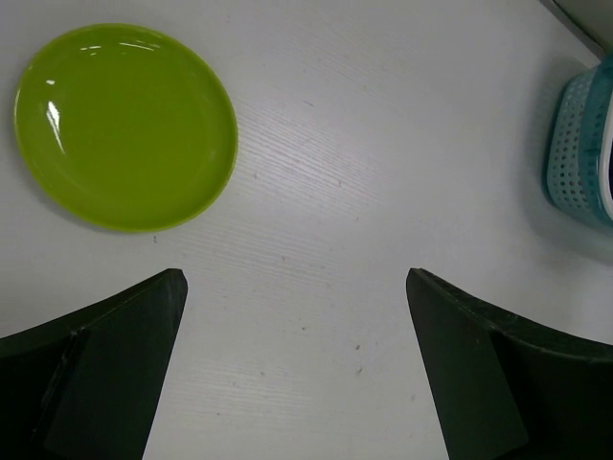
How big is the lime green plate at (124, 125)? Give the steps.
Real size ≈ 14.9 cm
Edge pixels: (125, 24), (125, 231)
Size in the image = 231 − 24 = 207 px
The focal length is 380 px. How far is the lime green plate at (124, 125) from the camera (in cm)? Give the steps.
Depth = focal length × real size / size in the image = 380 × 14.9 / 207 = 27.4 cm
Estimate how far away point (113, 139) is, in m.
0.28
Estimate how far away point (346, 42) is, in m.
0.36
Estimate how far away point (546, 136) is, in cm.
50.9
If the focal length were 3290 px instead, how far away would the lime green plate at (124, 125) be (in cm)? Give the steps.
Depth = focal length × real size / size in the image = 3290 × 14.9 / 207 = 236.8 cm
